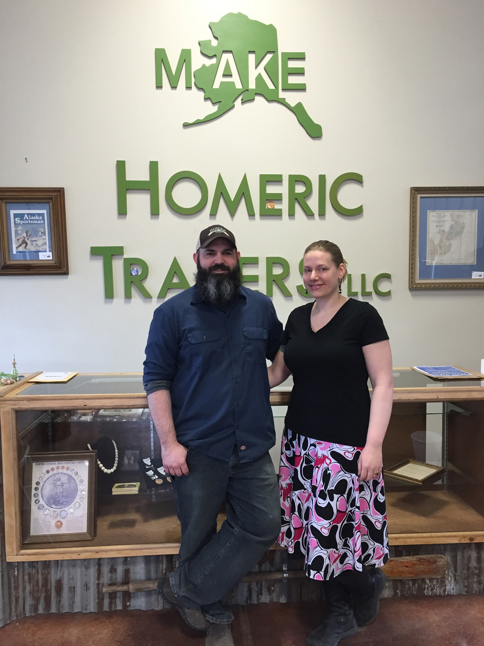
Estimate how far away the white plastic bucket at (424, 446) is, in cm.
200.2
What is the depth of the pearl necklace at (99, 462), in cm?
192.8
